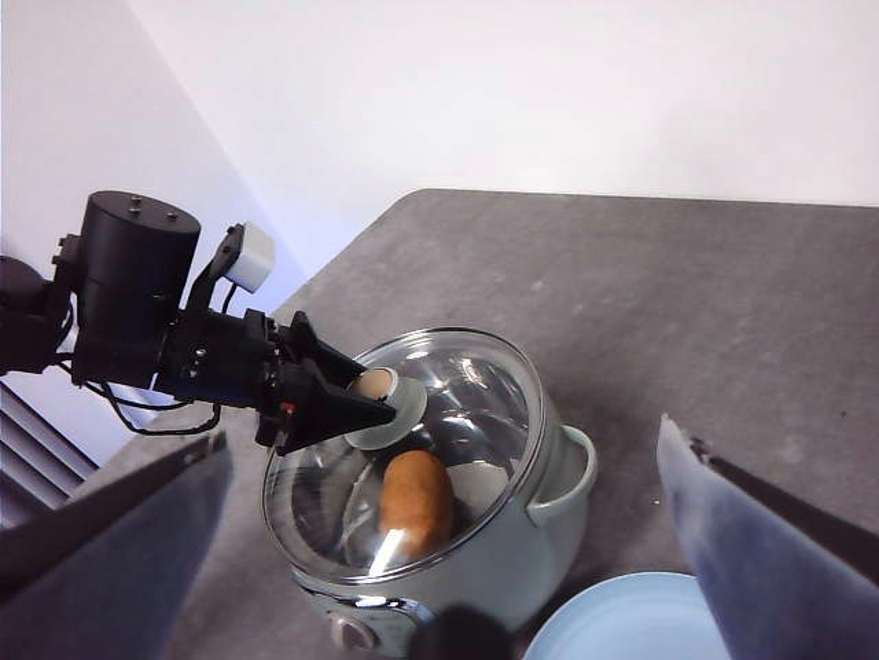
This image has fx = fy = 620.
**Question:** From the tips of the fingers, how far forward along the approach axis is the plate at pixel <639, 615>, in inches? Answer in JSON.
**Answer:** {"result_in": 8.9}

**Question:** Along the direction of approach, how far does the orange-brown potato at pixel <416, 491> lie ahead of the tips, in inches? Answer in JSON.
**Answer:** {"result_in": 11.4}

**Question:** From what the wrist cam shows, up or down to be dead-on the orange-brown potato at pixel <416, 491>? Answer in JSON.
**Answer:** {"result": "down"}

**Question:** how to center the jaws on the plate? left or right, up or down, how much
Give it in inches. Answer in JSON. Positive means right and down.
**Answer:** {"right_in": 5.3, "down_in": 11.0}

**Question:** In which lateral direction, left or right, does the orange-brown potato at pixel <416, 491> sit relative to the gripper? Answer in JSON.
**Answer:** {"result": "left"}

